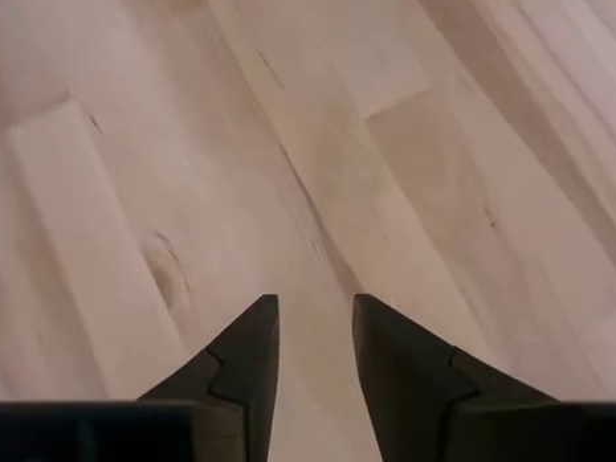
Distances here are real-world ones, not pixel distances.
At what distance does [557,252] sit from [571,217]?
21 mm

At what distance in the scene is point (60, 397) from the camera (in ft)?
0.676

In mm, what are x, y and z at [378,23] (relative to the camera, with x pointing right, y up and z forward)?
(40, 120, 252)

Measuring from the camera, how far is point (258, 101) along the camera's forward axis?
24.0 centimetres

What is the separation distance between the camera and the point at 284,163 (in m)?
0.234

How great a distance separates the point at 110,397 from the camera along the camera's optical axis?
0.207 metres

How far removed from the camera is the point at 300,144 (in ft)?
0.777

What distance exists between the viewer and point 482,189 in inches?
9.40

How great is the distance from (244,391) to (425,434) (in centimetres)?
3.0

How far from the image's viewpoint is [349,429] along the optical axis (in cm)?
21.2

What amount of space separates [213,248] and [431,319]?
119 mm

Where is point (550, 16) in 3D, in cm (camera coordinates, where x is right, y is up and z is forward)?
(14.1, 12.5, 26.0)

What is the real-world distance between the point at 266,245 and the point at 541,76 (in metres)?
0.184

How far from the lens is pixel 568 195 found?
24.1 centimetres

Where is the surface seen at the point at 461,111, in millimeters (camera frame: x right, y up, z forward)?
(85, 67, 246)

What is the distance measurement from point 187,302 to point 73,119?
0.121 metres

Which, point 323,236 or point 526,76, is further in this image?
point 526,76

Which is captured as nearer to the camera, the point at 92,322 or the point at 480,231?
the point at 92,322

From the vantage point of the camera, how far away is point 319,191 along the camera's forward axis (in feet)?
0.764

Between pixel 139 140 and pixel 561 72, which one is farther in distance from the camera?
pixel 561 72

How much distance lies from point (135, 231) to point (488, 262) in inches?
7.38
